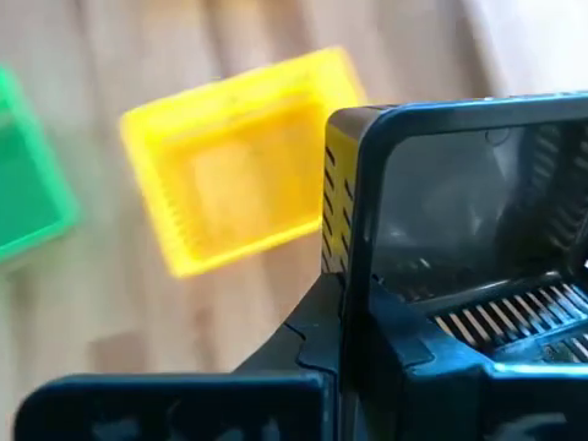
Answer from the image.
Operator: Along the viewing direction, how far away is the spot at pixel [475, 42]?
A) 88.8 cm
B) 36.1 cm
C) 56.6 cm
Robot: B
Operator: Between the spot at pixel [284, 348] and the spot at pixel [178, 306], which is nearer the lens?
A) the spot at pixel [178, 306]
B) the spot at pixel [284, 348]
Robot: B
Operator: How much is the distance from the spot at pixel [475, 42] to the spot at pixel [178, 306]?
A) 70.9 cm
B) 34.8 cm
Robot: B
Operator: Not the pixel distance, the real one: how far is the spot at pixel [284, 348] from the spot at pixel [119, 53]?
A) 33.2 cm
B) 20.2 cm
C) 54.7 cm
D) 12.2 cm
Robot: A
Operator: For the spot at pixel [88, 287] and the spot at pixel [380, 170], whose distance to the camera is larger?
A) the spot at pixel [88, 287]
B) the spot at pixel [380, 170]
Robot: A
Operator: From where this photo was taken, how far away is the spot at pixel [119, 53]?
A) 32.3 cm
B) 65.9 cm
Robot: A
